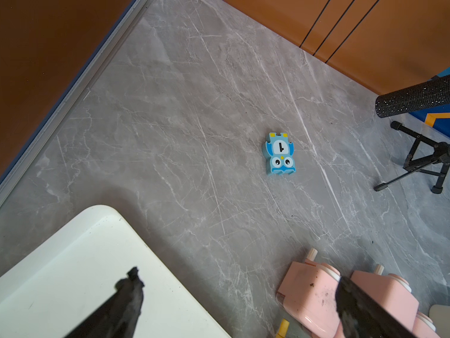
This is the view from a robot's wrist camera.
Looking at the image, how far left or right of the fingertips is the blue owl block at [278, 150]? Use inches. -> For the blue owl block at [278, 150]: 2.5 in right.
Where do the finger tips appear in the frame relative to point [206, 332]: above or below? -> In the frame, the finger tips are above point [206, 332].
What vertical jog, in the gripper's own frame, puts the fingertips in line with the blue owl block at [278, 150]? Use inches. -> The TCP, moving up or down in the tool frame to center on the blue owl block at [278, 150], needs to go 1.3 in down.
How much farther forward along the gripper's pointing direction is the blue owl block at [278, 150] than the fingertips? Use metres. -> Looks like 0.266 m.
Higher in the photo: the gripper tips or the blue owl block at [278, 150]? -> The blue owl block at [278, 150] is higher in the photo.
